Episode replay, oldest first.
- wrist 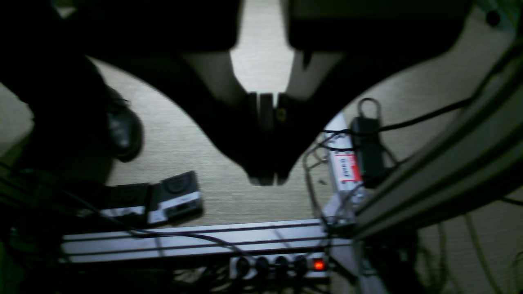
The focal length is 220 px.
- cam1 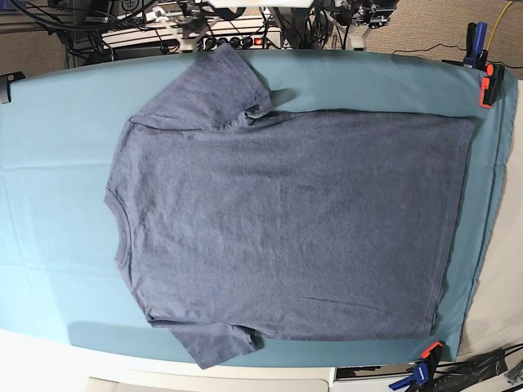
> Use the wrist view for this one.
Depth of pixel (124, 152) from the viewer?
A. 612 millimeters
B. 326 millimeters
A. 612 millimeters
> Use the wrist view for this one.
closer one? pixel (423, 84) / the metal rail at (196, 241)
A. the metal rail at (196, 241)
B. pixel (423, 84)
A. the metal rail at (196, 241)
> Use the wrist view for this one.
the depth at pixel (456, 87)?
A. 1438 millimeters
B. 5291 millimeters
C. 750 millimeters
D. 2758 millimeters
C. 750 millimeters
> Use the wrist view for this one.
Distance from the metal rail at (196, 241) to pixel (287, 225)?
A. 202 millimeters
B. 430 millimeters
A. 202 millimeters
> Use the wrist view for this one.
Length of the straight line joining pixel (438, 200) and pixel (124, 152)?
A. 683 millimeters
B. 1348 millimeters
A. 683 millimeters
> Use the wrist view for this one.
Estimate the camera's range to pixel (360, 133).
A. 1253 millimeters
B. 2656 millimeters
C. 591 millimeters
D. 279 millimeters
C. 591 millimeters
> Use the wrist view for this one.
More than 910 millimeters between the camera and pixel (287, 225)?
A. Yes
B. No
B. No
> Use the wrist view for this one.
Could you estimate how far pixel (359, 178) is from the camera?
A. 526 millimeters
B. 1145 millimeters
A. 526 millimeters
